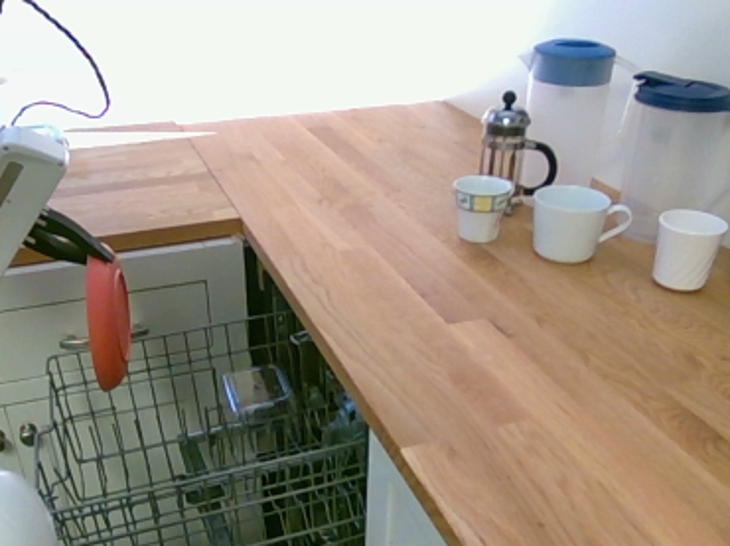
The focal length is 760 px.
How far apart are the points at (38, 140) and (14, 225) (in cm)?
10.5
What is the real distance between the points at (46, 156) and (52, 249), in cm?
12.7
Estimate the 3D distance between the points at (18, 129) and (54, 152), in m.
0.04
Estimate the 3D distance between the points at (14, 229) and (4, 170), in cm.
7.4
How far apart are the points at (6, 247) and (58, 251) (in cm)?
5.7
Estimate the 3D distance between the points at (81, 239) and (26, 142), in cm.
13.3
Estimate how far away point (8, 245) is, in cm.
89.6
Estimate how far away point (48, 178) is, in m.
0.85
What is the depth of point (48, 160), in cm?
83.2
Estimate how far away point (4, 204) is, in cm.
86.0
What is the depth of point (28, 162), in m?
0.83
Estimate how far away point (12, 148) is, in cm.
81.3
